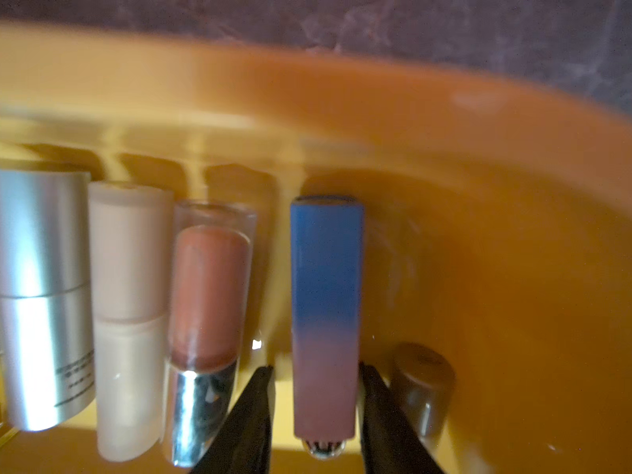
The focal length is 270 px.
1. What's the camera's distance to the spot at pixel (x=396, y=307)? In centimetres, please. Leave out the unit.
9
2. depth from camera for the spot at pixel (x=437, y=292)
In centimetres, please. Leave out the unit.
9
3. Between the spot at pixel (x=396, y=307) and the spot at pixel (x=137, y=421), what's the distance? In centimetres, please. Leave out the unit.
9
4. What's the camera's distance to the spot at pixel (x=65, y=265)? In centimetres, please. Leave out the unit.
7
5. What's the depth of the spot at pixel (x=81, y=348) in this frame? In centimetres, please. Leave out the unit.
8
